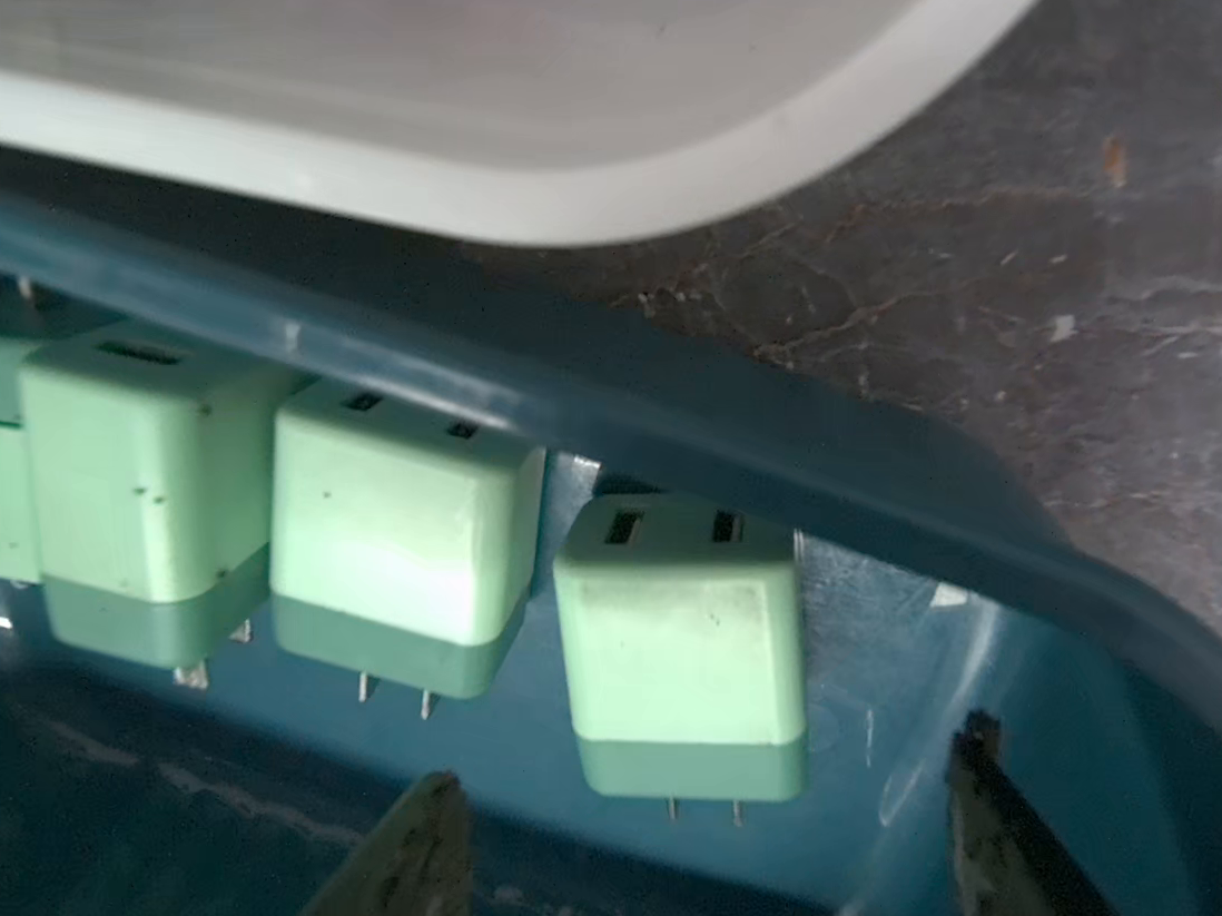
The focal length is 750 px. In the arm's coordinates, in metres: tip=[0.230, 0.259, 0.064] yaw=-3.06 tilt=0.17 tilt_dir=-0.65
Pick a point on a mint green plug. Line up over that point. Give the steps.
Mint green plug: at (680, 604)
Going straight down, the gripper lands at: (727, 671)
Gap right in the image ≈ -0.007 m
Gap up in the image ≈ 0.011 m
Image right, in the arm's axes = (cos(yaw), sin(yaw)) = (cos(-3.06), sin(-3.06)) = (-0.997, -0.082)
Image up, in the arm's axes = (-sin(yaw), cos(yaw)) = (0.082, -0.997)
Move = gap right × image right + gap up × image up = -0.007 × (-0.997, -0.082) + 0.011 × (0.082, -0.997) = (0.008, -0.010) m
Target = tip + move = (0.230, 0.259) + (0.008, -0.010) = (0.238, 0.249) m
Distance to move = √(0.008² + (-0.010)²) = 0.013 m
Lined up already (within 0.02 m)? 0.013 < 0.02, so yes
